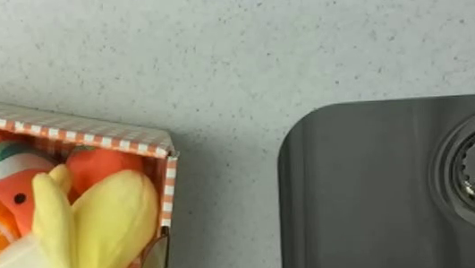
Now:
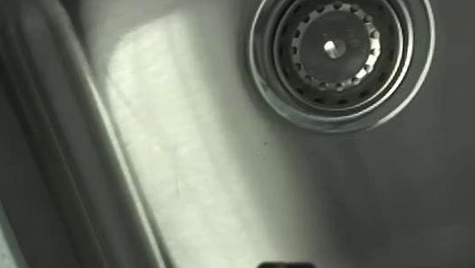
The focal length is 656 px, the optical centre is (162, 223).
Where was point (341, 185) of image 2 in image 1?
[467, 260]
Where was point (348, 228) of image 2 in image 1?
out of view
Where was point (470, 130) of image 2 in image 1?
out of view
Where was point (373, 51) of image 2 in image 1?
out of view
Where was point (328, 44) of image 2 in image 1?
out of view
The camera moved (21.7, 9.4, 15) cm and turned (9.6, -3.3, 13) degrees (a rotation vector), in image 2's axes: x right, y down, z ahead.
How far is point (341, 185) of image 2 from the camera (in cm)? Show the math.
Same point in image 1: (467, 260)
Lens distortion: small
Corrected for the turn = (467, 260) rotated by (-9.6, 3.3, -13) degrees = (532, 296)
Disparity in x = 532 - 341 = 191 px
Pixels from centre = 532 - 162 = 370 px
Depth = (focal length * move right - pixels from centre * move ahead) / disparity = (656 * 21.7 - 370 * 15) / 191 = (14235.2 - 5550) / 191 = 8685.2 / 191 = 45.5 cm
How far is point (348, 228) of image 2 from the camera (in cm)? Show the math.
Same point in image 1: out of view, so can't triangulate
Estimated depth ~ 46.4 cm
